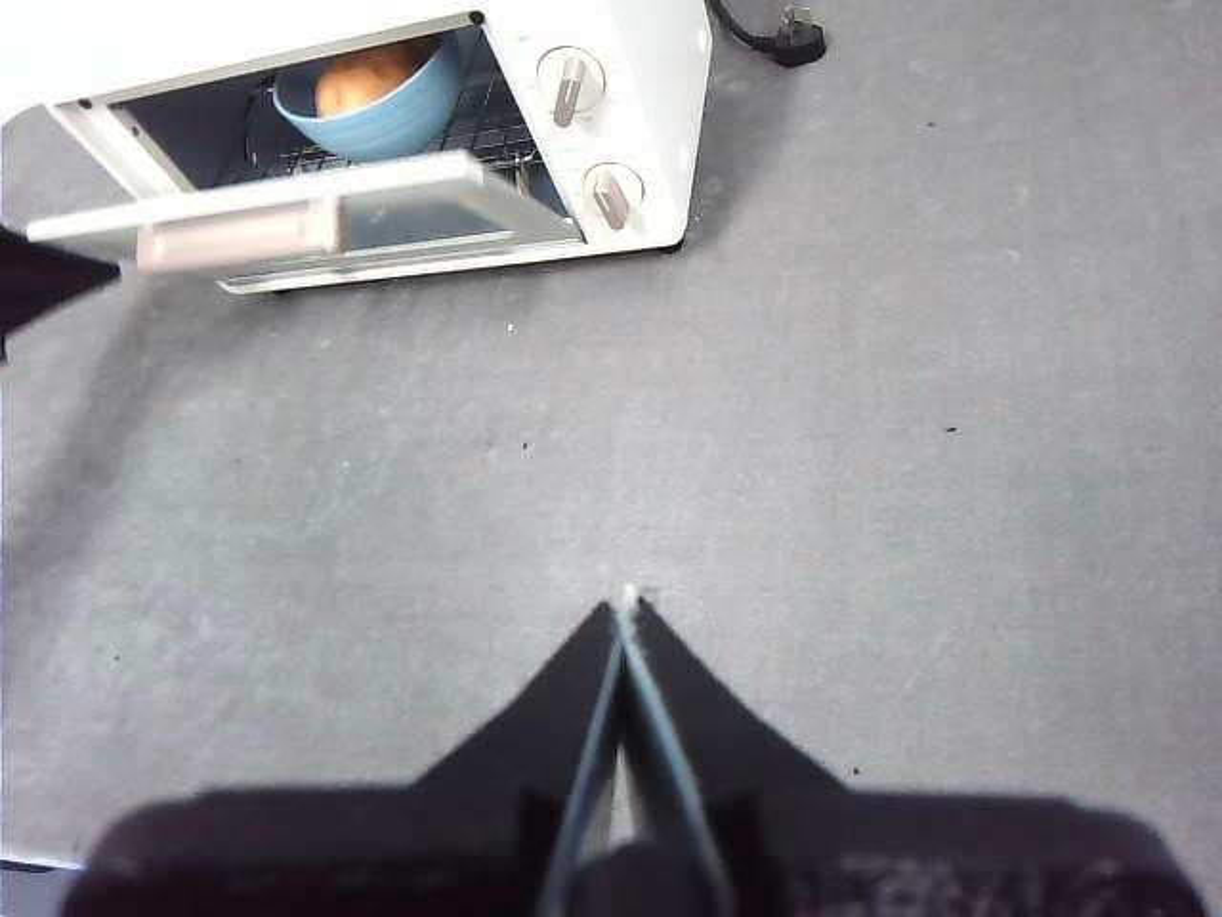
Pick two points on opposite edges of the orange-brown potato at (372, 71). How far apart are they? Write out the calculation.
Actual size ~ 7.2 cm
Edge pixels: (316, 92), (429, 52)
Size in pixels = sqrt((429 - 316)**2 + (92 - 52)**2) = 120 px
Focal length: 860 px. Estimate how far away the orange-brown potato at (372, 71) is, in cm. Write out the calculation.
Depth = focal length * actual size / size in pixels = 860 * 7.2 / 120 = 51.6 cm
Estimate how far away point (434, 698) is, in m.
0.46
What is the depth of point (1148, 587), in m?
0.39
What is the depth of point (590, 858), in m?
0.10
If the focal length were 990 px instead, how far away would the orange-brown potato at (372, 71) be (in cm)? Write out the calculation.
Depth = focal length * actual size / size in pixels = 990 * 7.2 / 120 = 59.4 cm
